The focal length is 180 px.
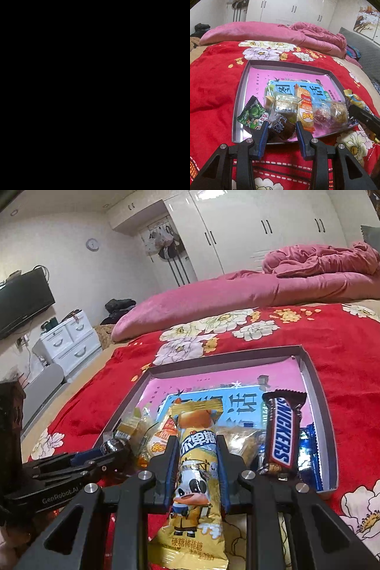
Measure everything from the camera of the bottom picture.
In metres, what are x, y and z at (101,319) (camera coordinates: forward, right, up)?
(2.038, -1.144, 0.799)

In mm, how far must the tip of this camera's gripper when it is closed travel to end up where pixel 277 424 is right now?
64

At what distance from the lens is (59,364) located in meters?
1.196

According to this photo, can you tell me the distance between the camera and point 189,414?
4.95 inches

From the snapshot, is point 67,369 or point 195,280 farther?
point 195,280

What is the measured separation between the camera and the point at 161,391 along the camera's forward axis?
1.101 ft

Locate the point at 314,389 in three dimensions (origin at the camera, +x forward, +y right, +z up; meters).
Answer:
(0.189, 0.158, -0.009)

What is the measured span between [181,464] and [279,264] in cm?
89.8

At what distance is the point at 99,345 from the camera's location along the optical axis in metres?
1.584

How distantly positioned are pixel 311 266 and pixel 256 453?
0.702m

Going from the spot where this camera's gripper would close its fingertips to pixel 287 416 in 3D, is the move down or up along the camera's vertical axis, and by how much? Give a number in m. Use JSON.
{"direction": "up", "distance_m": 0.019}

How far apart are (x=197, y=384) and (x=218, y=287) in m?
0.494

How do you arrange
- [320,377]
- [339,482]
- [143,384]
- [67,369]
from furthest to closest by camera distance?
[67,369] > [143,384] > [320,377] > [339,482]

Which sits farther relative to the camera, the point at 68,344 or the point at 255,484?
the point at 68,344

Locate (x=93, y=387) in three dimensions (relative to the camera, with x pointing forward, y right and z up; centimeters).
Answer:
(48.5, -29.1, -1.7)

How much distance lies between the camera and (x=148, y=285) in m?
2.896

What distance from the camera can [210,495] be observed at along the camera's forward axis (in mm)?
75

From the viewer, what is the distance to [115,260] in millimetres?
2202

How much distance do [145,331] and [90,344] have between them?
1.074m

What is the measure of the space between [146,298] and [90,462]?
3.156m

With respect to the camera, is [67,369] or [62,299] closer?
[67,369]

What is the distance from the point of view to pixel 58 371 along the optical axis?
1145 mm

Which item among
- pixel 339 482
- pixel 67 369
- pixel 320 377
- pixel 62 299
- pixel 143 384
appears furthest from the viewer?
pixel 62 299

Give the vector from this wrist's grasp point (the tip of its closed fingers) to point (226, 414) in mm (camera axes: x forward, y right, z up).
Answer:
(108, 43, 2)

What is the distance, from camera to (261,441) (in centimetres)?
13.9

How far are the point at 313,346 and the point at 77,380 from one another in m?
0.828

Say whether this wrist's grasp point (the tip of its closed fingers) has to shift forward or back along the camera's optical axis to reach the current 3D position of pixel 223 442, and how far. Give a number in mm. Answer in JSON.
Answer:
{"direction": "back", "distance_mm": 20}
